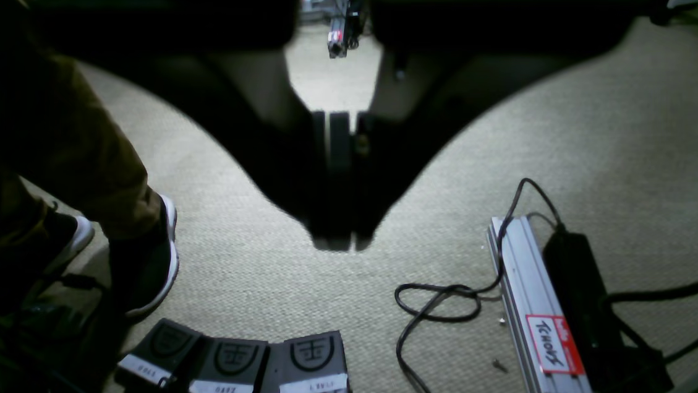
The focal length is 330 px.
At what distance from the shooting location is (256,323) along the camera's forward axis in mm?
597

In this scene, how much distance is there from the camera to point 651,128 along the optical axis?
86.0 cm

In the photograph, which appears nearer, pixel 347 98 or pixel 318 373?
pixel 318 373

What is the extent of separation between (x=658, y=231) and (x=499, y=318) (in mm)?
377

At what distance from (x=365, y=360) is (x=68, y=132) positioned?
0.592m

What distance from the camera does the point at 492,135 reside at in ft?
2.949

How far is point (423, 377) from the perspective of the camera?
0.525m

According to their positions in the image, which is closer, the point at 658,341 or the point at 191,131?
the point at 658,341

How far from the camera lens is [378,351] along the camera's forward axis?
0.553 m

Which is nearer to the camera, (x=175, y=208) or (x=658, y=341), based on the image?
(x=658, y=341)

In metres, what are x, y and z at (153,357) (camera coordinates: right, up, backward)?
(-0.305, -0.250, -0.509)

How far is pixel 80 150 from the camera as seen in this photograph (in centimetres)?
52.1

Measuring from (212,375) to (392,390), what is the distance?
274 millimetres

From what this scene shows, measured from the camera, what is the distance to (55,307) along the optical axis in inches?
22.55

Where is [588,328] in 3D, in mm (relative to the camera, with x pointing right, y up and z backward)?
(323, -178, -471)

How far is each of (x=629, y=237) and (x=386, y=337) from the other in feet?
1.657

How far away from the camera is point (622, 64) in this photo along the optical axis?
1.068 meters
